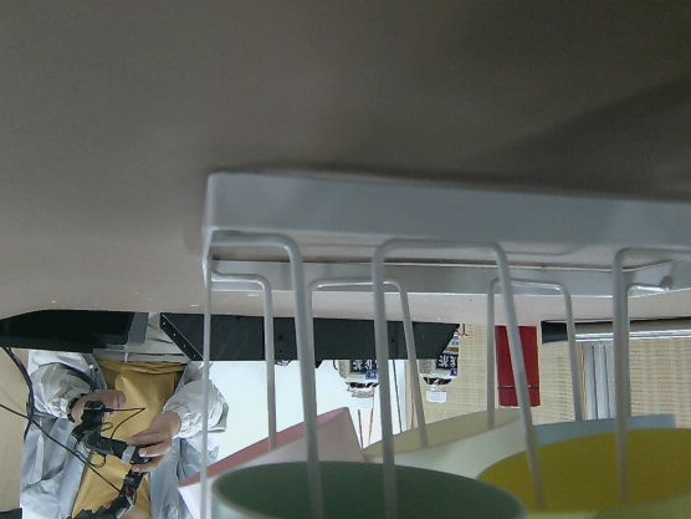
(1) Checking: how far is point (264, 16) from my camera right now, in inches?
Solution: 3.1 in
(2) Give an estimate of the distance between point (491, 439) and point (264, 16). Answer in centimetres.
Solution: 19.5 cm
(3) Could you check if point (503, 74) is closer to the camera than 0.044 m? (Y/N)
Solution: N
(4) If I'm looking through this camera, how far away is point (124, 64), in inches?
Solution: 3.6 in
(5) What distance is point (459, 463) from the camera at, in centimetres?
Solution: 22.5 cm
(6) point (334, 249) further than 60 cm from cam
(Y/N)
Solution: N
